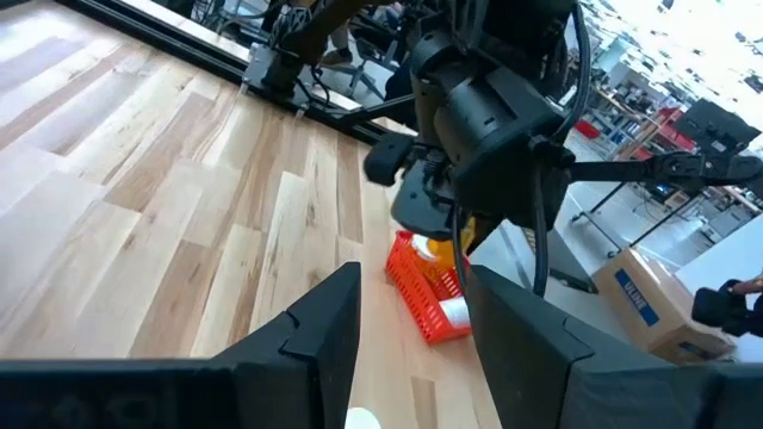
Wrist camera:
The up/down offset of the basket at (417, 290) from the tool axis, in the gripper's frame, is 0.200 m down.
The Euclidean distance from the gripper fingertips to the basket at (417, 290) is 0.393 m.
